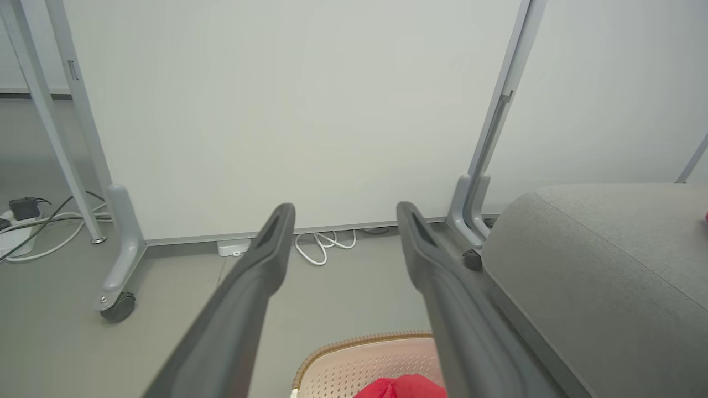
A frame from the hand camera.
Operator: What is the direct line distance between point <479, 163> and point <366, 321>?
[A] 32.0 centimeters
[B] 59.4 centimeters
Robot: [B] 59.4 centimeters
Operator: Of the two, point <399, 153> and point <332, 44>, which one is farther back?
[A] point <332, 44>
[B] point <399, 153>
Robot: [B] point <399, 153>
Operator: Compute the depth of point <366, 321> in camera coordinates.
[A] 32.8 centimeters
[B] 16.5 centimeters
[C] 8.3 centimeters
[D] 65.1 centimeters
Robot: [D] 65.1 centimeters
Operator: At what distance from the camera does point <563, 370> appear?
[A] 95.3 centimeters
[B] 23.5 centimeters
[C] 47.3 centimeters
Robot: [C] 47.3 centimeters
